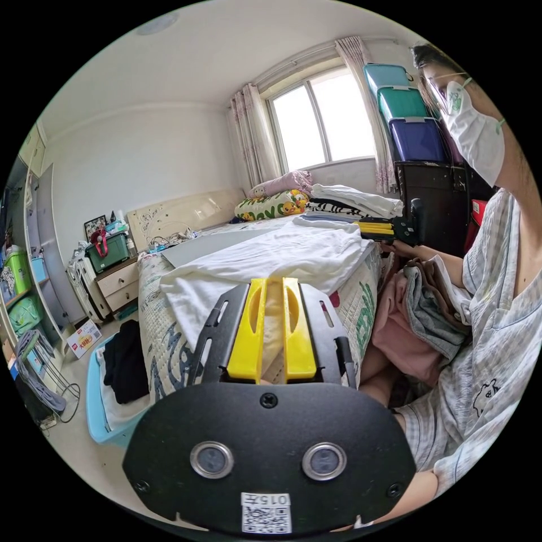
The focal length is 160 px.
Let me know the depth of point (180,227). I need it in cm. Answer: about 290 cm
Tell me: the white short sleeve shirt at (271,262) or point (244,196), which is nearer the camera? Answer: the white short sleeve shirt at (271,262)
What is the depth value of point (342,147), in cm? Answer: about 214 cm
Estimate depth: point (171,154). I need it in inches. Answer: about 93 in
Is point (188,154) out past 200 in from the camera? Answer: nope
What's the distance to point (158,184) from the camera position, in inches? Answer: about 95 in
